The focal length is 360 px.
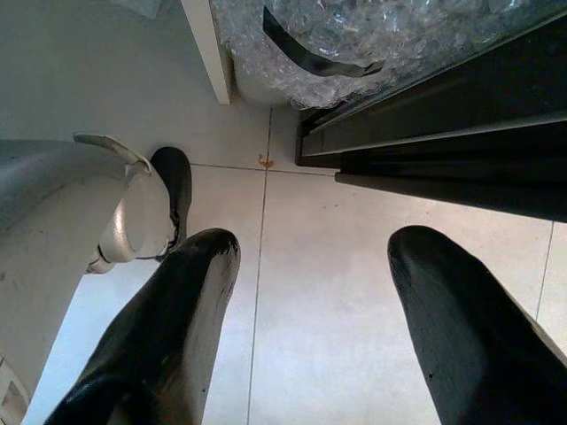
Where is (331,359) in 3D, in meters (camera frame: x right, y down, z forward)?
(0.098, 0.300, 0.703)

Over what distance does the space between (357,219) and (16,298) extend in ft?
1.964

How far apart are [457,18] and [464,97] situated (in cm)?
3.2

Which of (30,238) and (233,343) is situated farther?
(233,343)

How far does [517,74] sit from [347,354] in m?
0.675

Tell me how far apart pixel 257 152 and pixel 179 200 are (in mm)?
161

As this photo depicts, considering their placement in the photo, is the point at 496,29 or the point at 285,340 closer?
the point at 496,29

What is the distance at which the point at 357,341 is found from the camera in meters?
0.702

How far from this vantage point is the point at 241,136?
2.057 ft

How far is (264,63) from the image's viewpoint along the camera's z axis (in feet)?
0.630

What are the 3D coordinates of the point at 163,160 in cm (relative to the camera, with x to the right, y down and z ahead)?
(-20.3, -8.3, 60.1)

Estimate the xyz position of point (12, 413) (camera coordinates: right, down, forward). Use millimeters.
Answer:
(-97, 73, 127)

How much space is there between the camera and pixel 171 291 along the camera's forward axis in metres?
0.066

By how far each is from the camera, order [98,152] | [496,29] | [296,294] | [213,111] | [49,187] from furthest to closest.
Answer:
1. [296,294]
2. [213,111]
3. [98,152]
4. [49,187]
5. [496,29]

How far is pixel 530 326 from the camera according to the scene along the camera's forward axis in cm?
6.2

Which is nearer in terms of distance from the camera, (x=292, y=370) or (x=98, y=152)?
(x=98, y=152)

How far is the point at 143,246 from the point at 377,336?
1.827ft

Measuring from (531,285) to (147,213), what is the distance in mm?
779

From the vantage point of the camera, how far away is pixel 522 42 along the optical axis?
0.119 metres

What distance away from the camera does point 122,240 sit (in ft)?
0.848

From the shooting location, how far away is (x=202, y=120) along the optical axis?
0.615 meters

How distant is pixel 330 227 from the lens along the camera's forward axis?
67.6 cm

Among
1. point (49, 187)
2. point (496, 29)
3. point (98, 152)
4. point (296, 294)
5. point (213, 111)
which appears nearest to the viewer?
point (496, 29)
